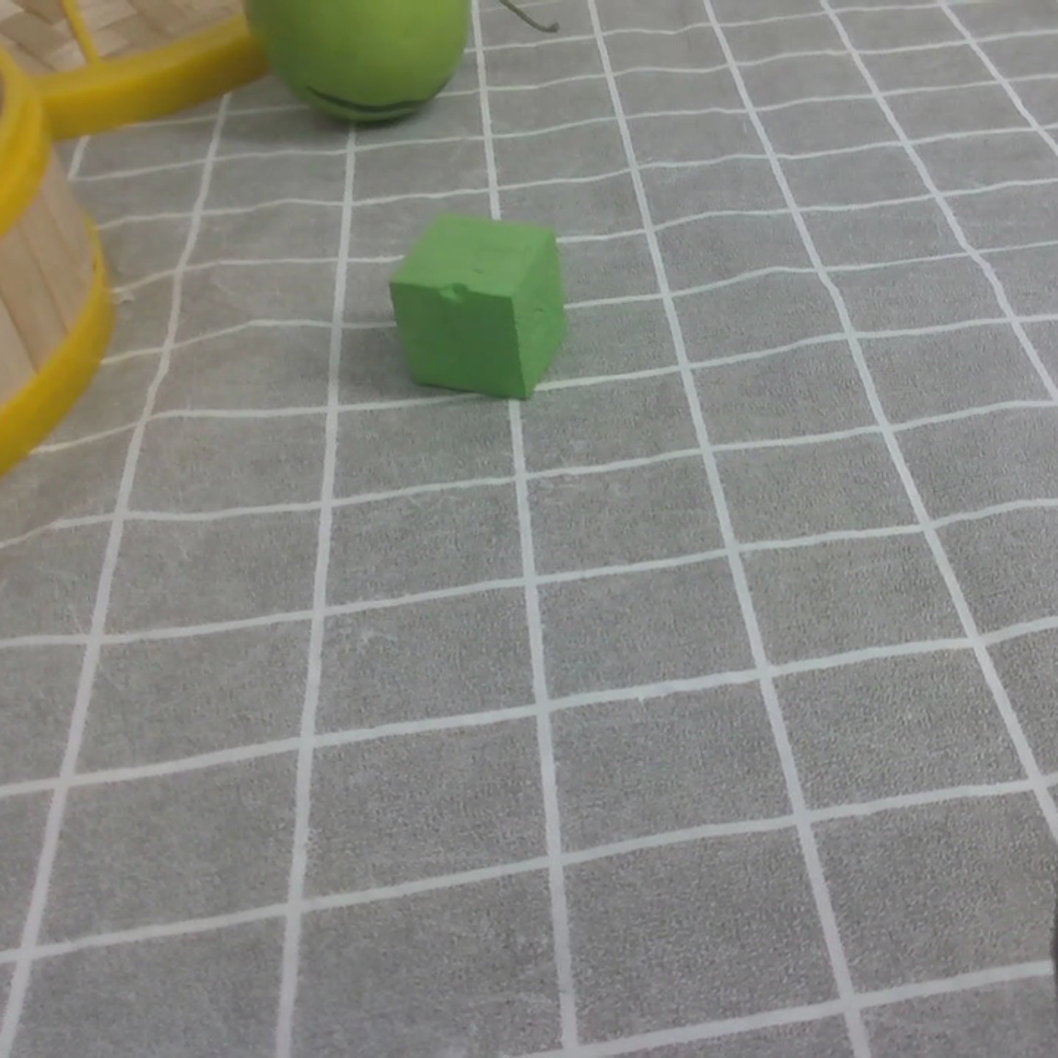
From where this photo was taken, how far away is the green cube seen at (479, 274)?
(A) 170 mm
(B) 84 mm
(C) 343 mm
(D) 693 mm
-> C
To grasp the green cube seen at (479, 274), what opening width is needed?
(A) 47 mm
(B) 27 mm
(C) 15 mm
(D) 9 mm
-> A
